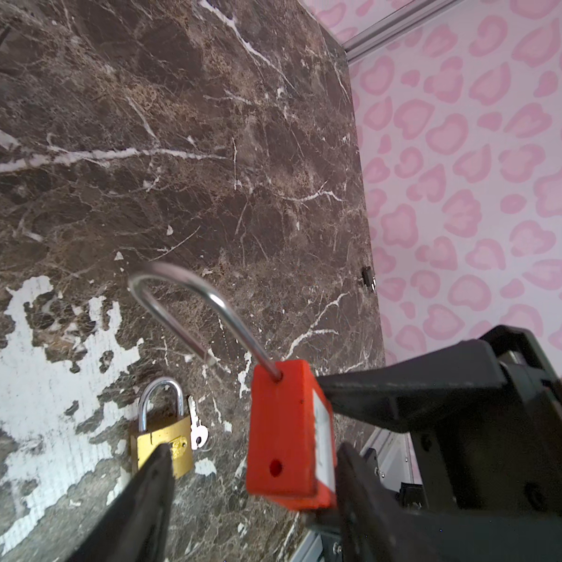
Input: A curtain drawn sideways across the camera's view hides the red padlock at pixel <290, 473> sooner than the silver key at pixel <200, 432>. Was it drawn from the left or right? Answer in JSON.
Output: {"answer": "right"}
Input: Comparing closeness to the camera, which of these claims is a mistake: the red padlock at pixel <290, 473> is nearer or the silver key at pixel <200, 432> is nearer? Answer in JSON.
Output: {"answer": "the silver key is nearer"}
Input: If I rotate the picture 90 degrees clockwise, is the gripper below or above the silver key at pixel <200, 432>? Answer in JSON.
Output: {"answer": "below"}
